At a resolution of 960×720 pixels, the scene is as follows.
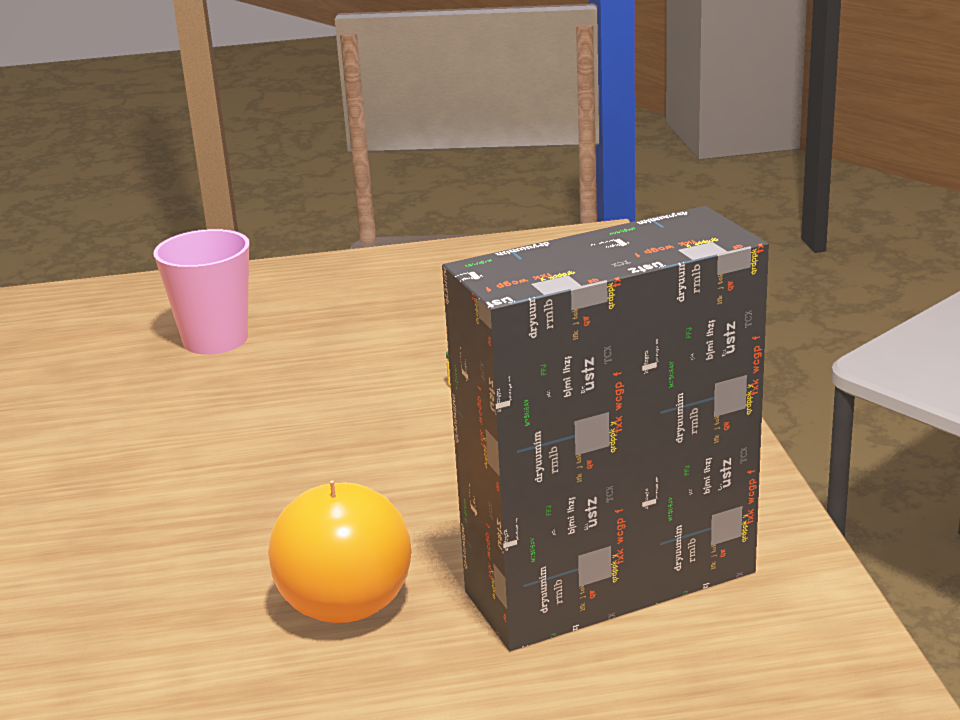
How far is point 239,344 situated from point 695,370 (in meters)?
0.50

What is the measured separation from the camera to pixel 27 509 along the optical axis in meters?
0.99

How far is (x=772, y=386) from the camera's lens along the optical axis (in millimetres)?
2946

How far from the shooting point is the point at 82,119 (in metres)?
4.78

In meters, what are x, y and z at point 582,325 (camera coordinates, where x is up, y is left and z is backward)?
(0.018, -0.053, -0.756)

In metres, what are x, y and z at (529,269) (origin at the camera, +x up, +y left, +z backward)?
(0.047, -0.026, -0.769)

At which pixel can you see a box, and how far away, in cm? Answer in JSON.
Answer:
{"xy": [607, 419], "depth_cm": 78.8}

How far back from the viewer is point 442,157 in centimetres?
427.0

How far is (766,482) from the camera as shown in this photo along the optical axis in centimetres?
97.1

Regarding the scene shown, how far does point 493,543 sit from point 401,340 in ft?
1.32

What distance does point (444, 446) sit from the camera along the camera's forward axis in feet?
3.39

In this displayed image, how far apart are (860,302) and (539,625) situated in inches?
101.78

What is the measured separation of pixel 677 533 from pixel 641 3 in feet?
12.45

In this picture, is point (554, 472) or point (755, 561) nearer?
point (554, 472)

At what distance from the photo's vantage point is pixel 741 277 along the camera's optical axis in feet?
2.58

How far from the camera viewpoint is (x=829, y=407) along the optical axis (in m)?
2.86

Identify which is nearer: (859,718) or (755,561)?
(859,718)
